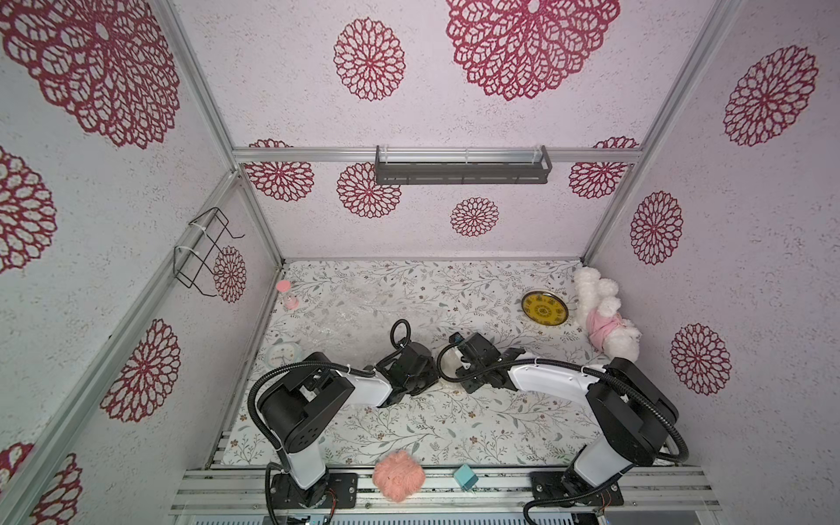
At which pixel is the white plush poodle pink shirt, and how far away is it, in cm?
(599, 304), 93.8 cm
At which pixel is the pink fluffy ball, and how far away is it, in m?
(399, 476), 0.723 m
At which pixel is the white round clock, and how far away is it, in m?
(278, 355), 0.950 m
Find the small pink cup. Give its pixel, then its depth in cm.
(291, 302), 108.3 cm
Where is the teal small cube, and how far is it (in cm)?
(465, 476), 76.0 cm
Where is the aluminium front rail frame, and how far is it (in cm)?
(205, 490), 77.1 cm
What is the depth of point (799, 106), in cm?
57.9
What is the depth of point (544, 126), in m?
0.906
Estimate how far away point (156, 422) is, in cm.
70.1
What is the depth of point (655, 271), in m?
0.940
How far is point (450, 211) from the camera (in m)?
1.132
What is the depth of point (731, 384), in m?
0.713
